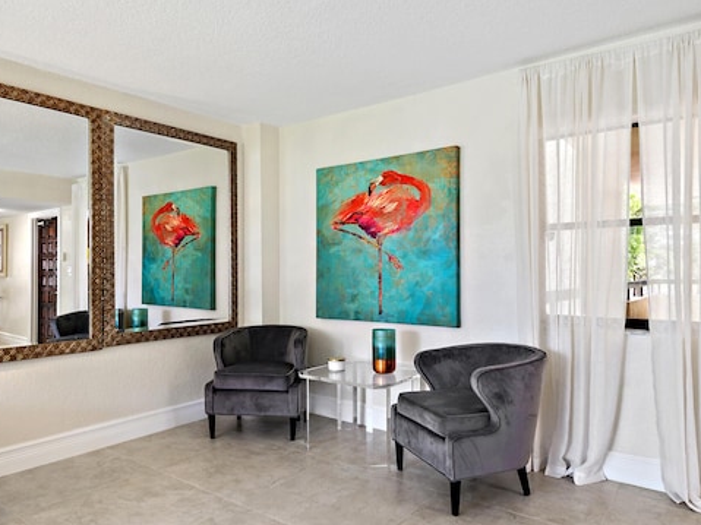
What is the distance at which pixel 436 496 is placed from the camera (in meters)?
2.94

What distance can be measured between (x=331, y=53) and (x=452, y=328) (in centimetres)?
203

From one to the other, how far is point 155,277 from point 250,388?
1.18m

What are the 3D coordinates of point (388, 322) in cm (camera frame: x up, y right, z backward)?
(-47, 29, -415)

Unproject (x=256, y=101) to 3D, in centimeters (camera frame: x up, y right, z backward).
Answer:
(126, -74, -416)

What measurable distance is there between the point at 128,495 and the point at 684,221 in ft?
11.3

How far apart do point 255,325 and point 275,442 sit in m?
1.16

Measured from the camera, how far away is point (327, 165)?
4.60 m

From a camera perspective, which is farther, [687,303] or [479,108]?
[479,108]

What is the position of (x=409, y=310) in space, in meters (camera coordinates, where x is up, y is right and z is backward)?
(-0.37, 0.44, -4.03)

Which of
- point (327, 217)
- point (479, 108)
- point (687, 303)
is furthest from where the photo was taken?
point (327, 217)

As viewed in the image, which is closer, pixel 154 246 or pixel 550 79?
pixel 550 79

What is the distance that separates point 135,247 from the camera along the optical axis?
399 cm

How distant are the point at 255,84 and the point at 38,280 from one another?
1.99 metres

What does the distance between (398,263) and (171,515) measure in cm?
232

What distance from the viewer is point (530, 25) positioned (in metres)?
2.98

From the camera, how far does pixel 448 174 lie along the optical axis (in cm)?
383

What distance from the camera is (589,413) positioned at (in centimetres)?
320

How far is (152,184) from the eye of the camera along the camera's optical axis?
413 cm

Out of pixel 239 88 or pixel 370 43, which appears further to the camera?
pixel 239 88

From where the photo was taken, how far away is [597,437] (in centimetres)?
315

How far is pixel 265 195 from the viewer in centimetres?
478

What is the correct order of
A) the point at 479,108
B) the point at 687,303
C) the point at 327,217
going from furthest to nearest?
the point at 327,217, the point at 479,108, the point at 687,303
